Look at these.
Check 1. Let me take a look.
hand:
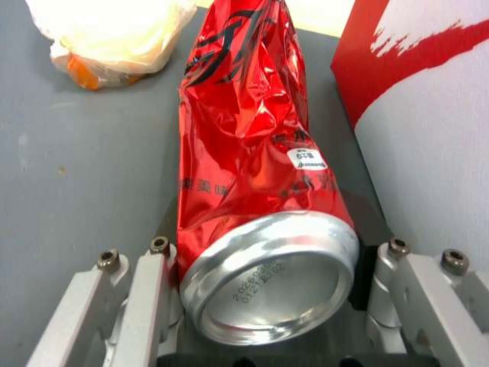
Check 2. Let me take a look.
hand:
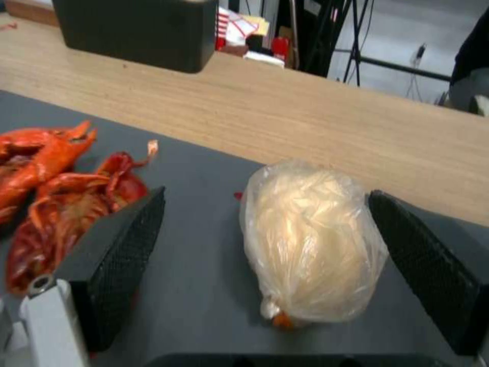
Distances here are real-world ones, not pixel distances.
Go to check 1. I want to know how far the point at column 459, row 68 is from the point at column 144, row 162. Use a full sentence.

The direct distance between the point at column 459, row 68 and the point at column 144, row 162 works out to 14.2 cm.

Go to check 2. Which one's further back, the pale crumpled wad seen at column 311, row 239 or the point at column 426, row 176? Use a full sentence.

Of the two, the pale crumpled wad seen at column 311, row 239 and the point at column 426, row 176, the farther is the point at column 426, row 176.

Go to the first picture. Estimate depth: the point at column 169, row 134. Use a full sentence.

From where the picture was taken, the point at column 169, row 134 is about 15.2 cm away.

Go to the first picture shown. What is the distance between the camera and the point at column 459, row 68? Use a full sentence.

The z-distance from the camera to the point at column 459, row 68 is 8.4 cm.

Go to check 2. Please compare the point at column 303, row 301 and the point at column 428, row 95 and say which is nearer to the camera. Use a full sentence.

Between the point at column 303, row 301 and the point at column 428, row 95, the one closer to the camera is the point at column 303, row 301.

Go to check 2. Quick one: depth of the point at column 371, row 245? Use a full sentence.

The depth at the point at column 371, row 245 is 14.3 cm.

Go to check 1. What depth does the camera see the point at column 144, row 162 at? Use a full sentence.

Measured from the camera, the point at column 144, row 162 is 13.8 cm away.

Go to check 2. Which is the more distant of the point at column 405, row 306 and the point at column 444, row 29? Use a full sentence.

Out of the point at column 405, row 306 and the point at column 444, row 29, the one further from the camera is the point at column 444, row 29.

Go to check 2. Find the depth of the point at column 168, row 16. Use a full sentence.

The camera is separated from the point at column 168, row 16 by 35.7 cm.

